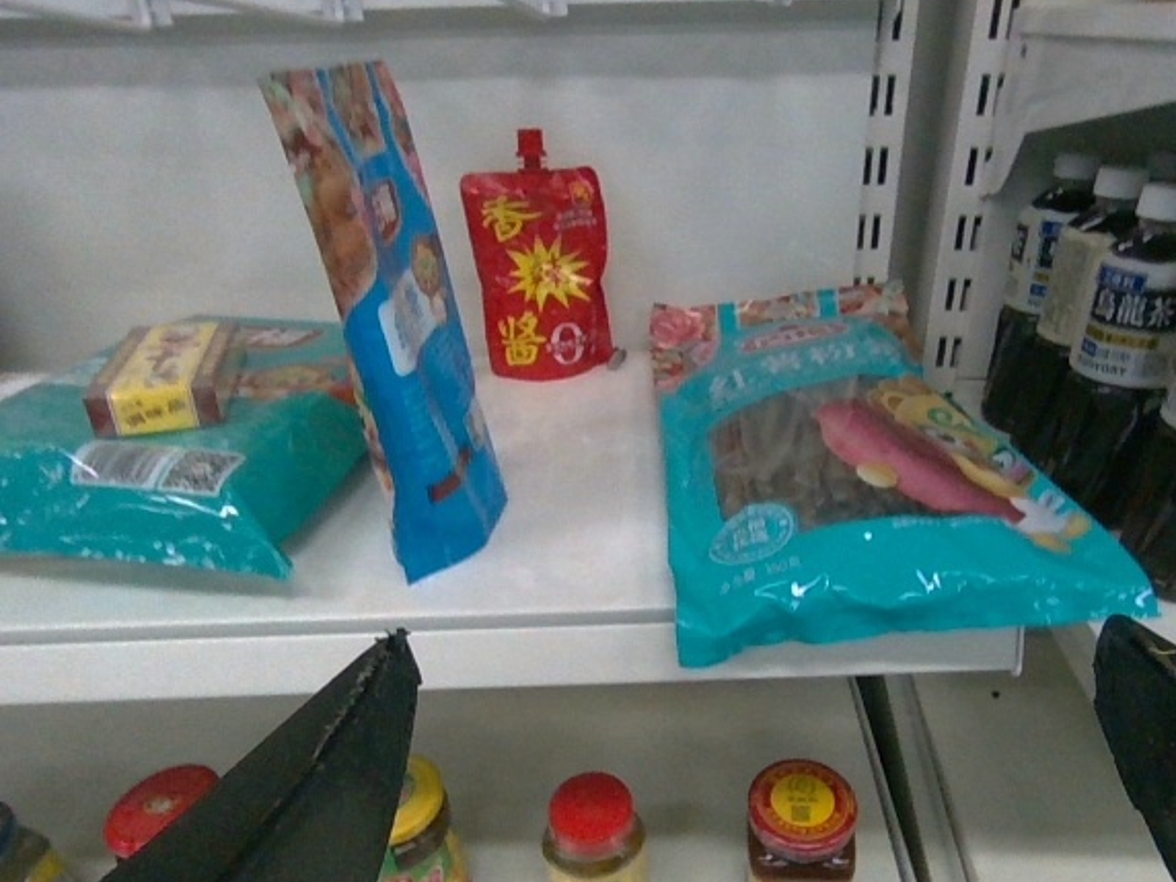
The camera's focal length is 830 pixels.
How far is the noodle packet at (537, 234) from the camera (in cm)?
57.2
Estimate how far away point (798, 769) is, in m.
0.549
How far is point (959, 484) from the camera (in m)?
0.395
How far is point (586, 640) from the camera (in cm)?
37.5
